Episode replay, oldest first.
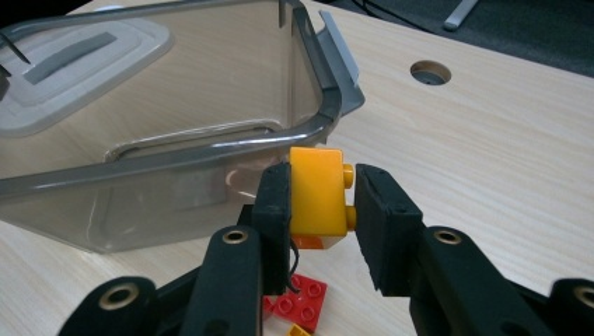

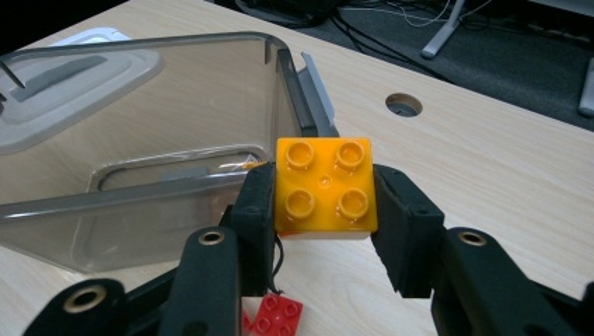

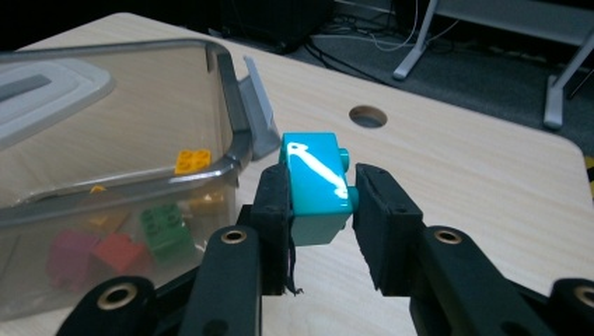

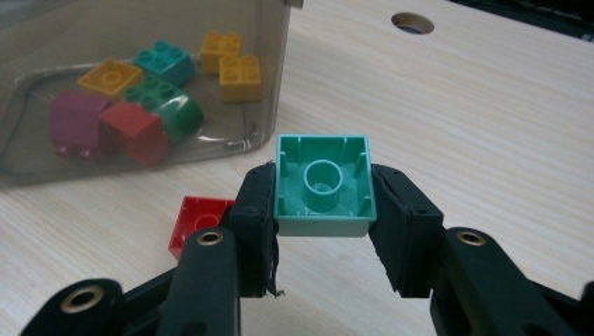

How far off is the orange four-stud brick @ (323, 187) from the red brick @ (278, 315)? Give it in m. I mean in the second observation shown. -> approx. 0.171 m
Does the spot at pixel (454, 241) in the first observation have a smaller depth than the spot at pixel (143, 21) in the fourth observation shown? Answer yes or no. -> yes
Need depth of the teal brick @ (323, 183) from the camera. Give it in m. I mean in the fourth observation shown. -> approx. 0.098 m
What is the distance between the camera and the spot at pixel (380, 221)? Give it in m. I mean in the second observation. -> approx. 0.090 m
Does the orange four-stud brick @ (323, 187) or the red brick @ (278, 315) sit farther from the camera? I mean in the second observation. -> the red brick
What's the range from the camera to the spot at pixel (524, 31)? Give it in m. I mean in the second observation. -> approx. 1.831 m
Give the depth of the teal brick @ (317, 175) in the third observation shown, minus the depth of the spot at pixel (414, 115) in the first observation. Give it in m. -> -0.243 m
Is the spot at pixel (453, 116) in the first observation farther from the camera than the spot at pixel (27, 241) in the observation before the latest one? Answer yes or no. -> yes
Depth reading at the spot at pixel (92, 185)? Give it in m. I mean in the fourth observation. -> approx. 0.197 m
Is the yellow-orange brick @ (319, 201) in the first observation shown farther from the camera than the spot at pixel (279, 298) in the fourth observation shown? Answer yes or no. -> no
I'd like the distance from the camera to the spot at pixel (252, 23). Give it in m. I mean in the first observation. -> approx. 0.257 m
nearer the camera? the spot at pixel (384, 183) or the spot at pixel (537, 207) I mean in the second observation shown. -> the spot at pixel (384, 183)
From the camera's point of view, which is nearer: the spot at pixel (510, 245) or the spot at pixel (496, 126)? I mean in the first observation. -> the spot at pixel (510, 245)
